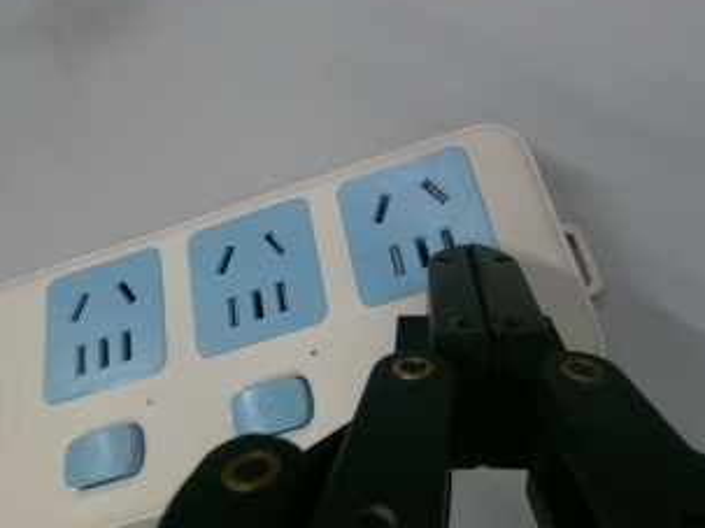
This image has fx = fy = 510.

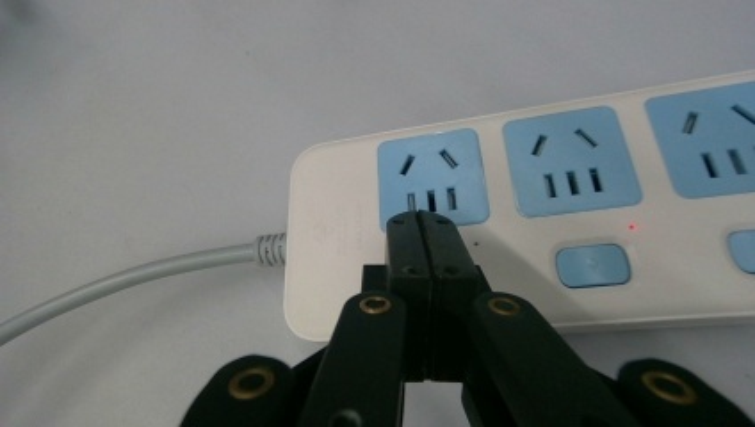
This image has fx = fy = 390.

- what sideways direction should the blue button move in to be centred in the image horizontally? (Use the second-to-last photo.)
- right
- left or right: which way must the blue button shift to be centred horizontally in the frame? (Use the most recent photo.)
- left
